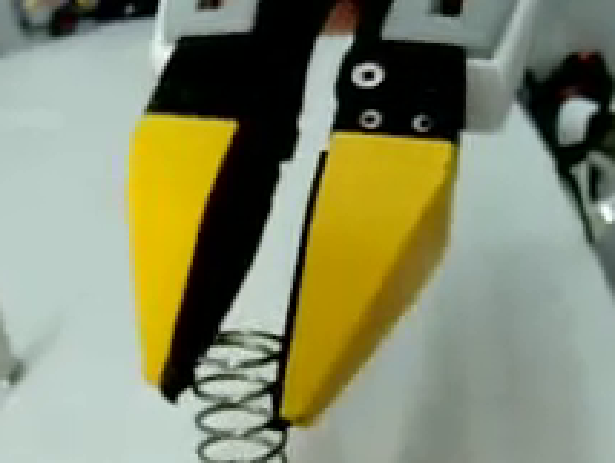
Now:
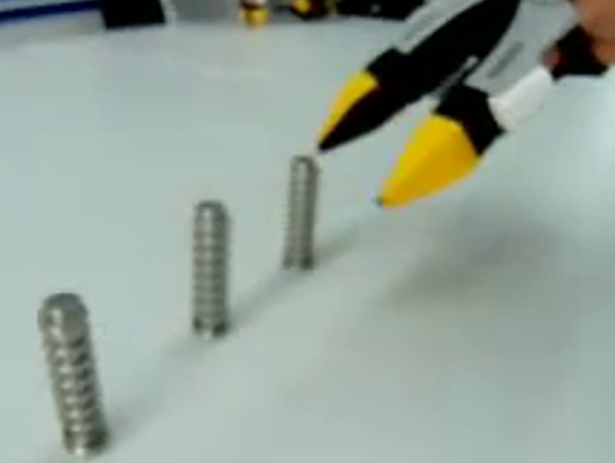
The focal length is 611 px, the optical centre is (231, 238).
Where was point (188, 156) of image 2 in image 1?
out of view
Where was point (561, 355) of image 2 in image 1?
[343, 425]
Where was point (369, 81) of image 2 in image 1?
moved
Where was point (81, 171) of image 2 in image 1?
out of view
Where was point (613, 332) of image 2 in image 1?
[409, 369]
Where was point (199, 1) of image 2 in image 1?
out of view
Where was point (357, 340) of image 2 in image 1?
out of view
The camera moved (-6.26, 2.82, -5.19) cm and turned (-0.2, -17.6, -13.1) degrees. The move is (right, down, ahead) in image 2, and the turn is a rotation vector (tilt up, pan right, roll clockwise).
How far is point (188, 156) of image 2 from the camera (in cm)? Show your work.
In image 1: out of view, so can't triangulate
Estimated depth ≈ 47.4 cm
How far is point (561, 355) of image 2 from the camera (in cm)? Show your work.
In image 1: (343, 425)
Lens distortion: too large to triangulate
Estimated depth ≈ 24.0 cm
